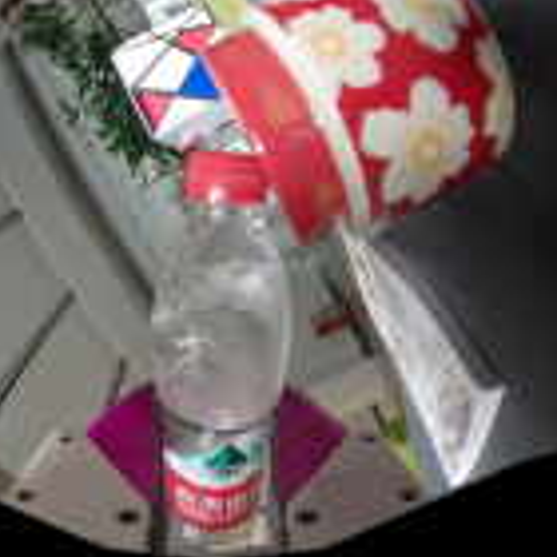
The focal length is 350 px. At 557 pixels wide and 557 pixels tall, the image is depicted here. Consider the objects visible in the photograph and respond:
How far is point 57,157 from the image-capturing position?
4385 millimetres

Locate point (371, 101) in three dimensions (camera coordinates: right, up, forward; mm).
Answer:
(28, 47, 85)

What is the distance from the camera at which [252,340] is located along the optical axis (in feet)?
0.384

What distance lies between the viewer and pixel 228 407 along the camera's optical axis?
122mm

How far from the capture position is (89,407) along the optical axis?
10.539 ft

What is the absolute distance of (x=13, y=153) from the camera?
3.246m

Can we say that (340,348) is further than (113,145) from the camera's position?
Yes

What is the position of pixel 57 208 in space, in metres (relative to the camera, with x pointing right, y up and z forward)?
(-2.943, 0.905, 3.939)

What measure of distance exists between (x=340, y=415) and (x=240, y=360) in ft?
16.775

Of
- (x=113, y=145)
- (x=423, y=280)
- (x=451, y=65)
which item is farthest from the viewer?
(x=113, y=145)

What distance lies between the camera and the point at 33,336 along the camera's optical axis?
9.265 ft

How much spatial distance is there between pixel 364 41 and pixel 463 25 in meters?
0.038

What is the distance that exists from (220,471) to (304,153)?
12.9cm

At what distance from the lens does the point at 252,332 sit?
116 mm

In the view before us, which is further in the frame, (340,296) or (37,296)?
(340,296)

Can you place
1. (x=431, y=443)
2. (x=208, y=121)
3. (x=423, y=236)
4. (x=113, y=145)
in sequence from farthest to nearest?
(x=113, y=145), (x=208, y=121), (x=431, y=443), (x=423, y=236)

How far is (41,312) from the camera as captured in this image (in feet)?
10.069

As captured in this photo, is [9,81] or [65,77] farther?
[65,77]

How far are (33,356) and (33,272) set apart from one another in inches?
39.67

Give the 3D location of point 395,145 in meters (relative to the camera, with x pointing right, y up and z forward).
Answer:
(0.035, 0.037, 0.092)

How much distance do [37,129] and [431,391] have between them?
567.6 cm

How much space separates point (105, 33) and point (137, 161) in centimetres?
147.9

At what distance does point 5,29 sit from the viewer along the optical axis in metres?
2.388
